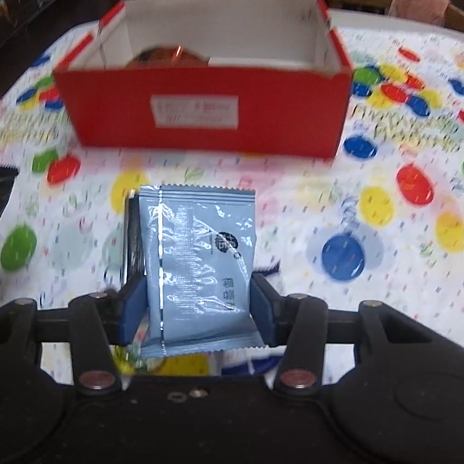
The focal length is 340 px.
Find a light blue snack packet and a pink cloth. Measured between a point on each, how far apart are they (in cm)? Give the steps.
Light blue snack packet: at (197, 232), depth ≈ 15.2 cm
Pink cloth: at (413, 2), depth ≈ 66.9 cm
Offset across the image ≈ 79.9 cm
Depth offset = 66.9 − 15.2 = 51.7 cm
Straight-line distance = √(offset across the image² + depth offset²) = √(79.9² + 51.7²) = 95.2 cm
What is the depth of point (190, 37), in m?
0.46
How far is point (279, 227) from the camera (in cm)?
28.9
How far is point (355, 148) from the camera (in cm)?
33.8
